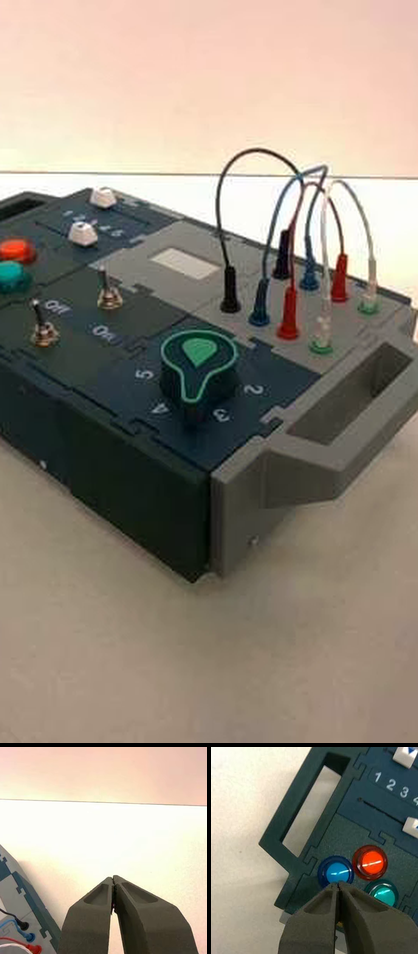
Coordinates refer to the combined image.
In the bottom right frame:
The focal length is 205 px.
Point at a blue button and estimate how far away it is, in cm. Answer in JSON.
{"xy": [337, 872], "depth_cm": 17.6}
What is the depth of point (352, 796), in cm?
18.8
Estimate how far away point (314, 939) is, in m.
0.071
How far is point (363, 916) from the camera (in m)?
0.083
